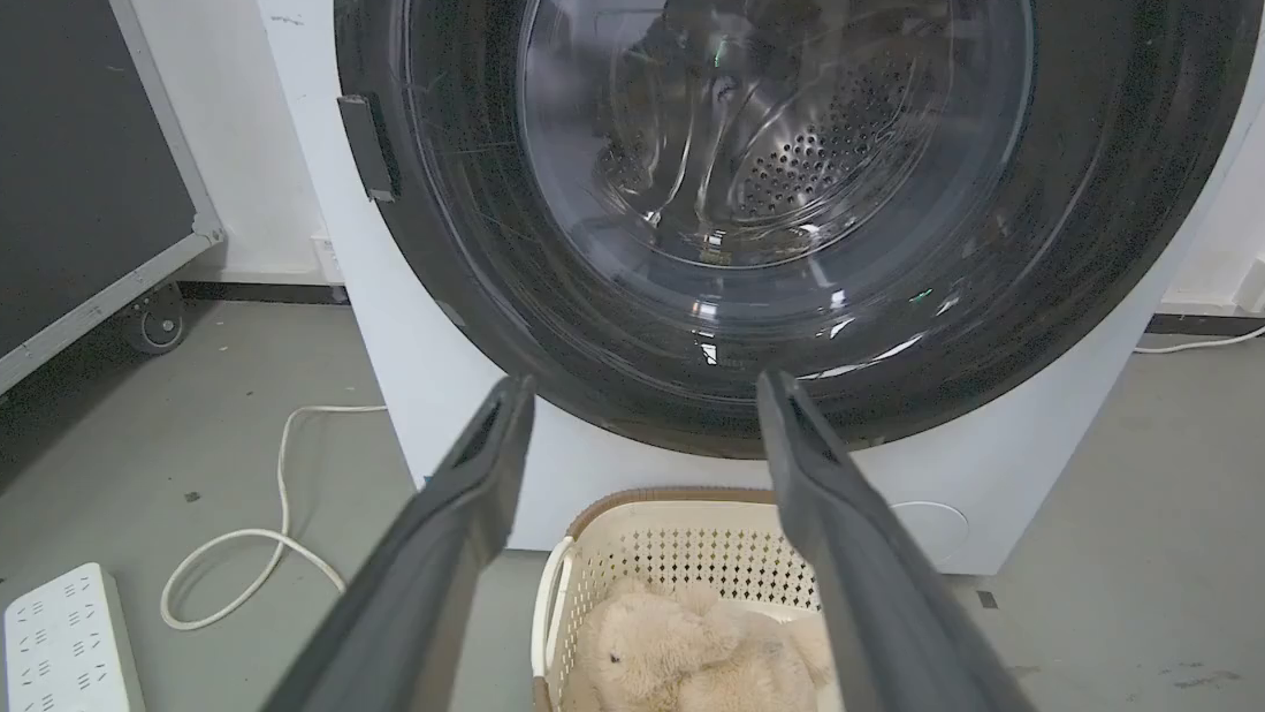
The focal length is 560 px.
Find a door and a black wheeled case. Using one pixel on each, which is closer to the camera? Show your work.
Door: at (1127, 187), depth ~ 30.0 cm
Black wheeled case: at (43, 174), depth ~ 73.0 cm
Depths: 30.0 < 73.0
Answer: door
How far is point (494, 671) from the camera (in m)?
0.540
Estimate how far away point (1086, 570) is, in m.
0.623
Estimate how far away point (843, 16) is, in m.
0.332
